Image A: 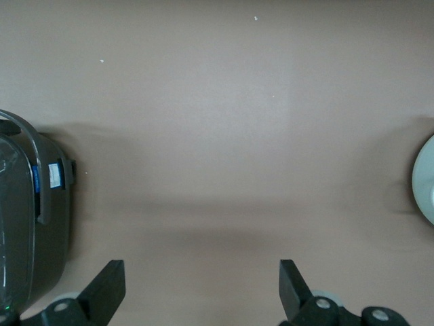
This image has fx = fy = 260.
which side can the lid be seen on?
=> left
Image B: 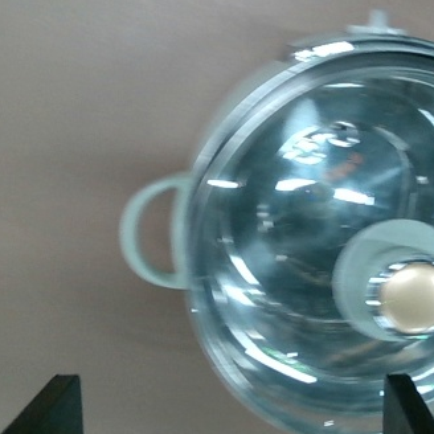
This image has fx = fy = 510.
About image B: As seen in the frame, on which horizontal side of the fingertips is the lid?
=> right
